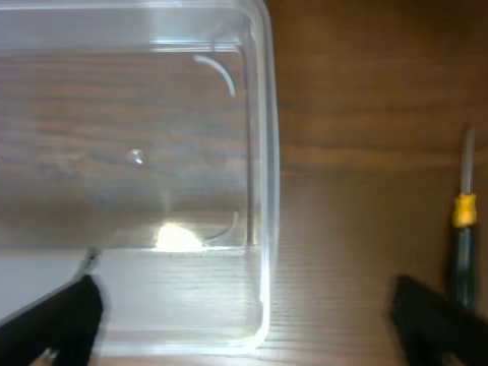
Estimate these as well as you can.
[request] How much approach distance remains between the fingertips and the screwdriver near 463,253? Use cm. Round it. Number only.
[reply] 14
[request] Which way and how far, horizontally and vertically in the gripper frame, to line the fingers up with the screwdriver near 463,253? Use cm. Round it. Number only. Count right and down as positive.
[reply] [+17, +8]
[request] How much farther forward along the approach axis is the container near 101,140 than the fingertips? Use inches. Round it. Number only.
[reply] 7
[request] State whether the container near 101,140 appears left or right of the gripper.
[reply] left
